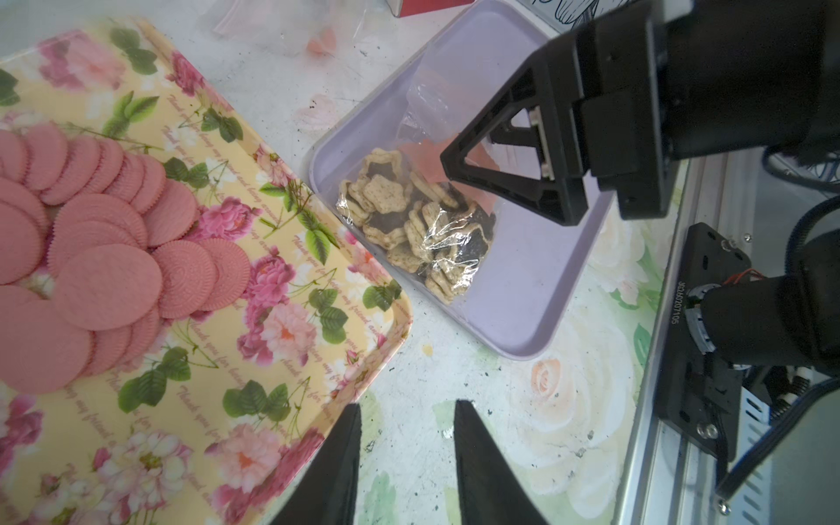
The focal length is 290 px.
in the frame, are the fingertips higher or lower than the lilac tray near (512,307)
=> lower
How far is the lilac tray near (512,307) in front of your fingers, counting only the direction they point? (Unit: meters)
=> 0.128
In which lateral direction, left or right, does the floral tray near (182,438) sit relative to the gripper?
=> left
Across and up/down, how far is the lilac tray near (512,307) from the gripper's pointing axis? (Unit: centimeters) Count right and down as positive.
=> [8.0, 5.3]
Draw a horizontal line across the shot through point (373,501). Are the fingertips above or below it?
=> above
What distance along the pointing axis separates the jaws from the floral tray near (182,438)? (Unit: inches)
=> 1.5
